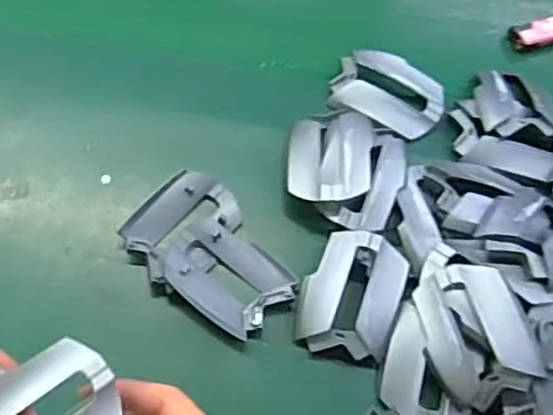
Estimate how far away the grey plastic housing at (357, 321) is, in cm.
43.4
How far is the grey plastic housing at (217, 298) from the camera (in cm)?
44.3
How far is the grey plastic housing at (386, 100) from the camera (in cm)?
49.2
